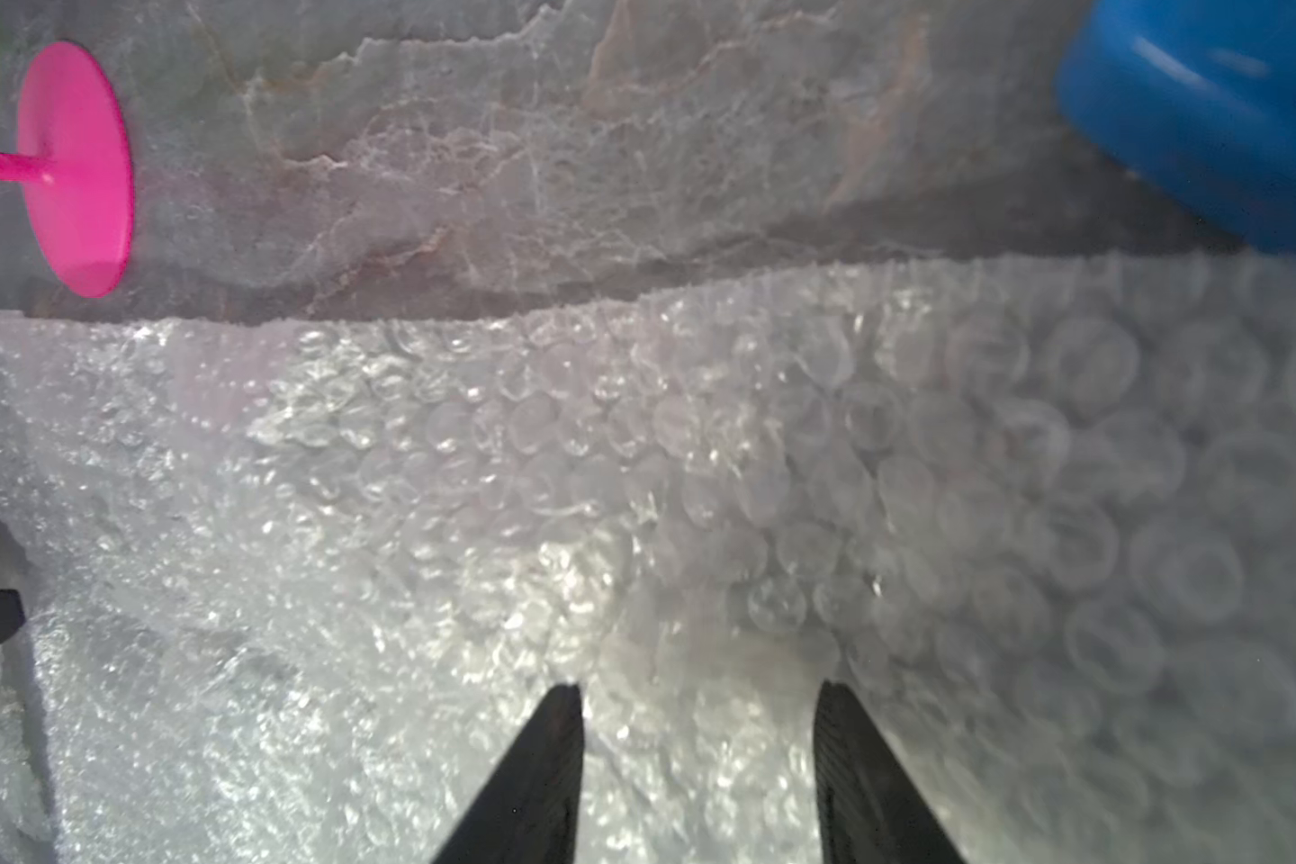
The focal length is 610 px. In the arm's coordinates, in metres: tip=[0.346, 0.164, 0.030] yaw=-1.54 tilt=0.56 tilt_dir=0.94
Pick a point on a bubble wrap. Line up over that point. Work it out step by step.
Bubble wrap: at (1140, 513)
Spot straight below the gripper: (740, 662)
Error right in the picture ≈ 0.057 m
Error up in the picture ≈ 0.036 m
Picture right, in the arm's axes = (cos(yaw), sin(yaw)) = (cos(-1.54), sin(-1.54)) = (0.031, -1.000)
Picture up, in the arm's axes = (-sin(yaw), cos(yaw)) = (1.000, 0.031)
Move = error right * picture right + error up * picture up = 0.057 * (0.031, -1.000) + 0.036 * (1.000, 0.031) = (0.038, -0.056) m
New position = tip + move = (0.346, 0.164) + (0.038, -0.056) = (0.384, 0.108) m
Length of the move = sqrt(0.038^2 + (-0.056)^2) = 0.068 m
Lined up before moving (within 0.02 m)? 0.068 >= 0.02, so no
